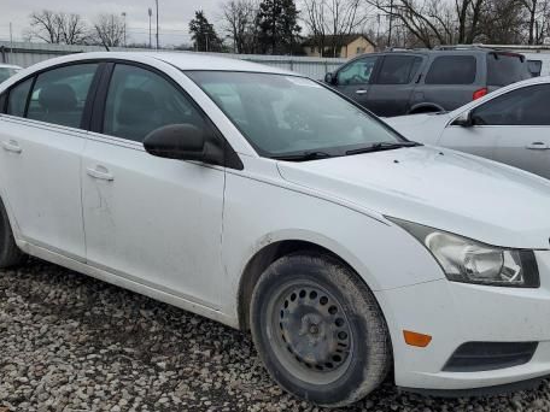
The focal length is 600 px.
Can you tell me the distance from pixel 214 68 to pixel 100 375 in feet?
6.05

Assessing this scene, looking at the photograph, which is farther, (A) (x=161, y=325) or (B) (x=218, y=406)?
(A) (x=161, y=325)

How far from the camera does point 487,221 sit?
2478mm

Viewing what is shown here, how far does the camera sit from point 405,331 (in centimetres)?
244

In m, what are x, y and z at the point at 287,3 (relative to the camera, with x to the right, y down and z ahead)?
(1.23, -19.20, 57.90)

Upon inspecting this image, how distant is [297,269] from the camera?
2699mm

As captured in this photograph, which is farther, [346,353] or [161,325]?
[161,325]

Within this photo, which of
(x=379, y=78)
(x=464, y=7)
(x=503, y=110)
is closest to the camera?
(x=503, y=110)

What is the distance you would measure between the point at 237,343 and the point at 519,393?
5.00 feet

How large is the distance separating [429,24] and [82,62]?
3410 cm

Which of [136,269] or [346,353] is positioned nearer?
[346,353]

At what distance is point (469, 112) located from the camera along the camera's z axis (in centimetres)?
614

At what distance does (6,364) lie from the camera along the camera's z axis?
3.18 metres

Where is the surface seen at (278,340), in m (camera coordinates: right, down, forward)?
(0.01, 0.64, 2.87)

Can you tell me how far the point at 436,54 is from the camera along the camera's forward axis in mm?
9578

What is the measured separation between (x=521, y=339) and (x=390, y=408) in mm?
731

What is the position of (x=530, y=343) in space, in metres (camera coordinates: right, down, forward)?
(1.06, 0.57, 2.46)

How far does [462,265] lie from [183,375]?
60.8 inches

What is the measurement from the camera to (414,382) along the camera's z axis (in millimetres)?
2492

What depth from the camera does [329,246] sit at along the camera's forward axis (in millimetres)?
2582

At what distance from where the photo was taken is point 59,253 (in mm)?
3858

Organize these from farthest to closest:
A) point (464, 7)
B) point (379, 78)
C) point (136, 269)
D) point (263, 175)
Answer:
point (464, 7) → point (379, 78) → point (136, 269) → point (263, 175)

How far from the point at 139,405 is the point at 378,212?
1.43 meters
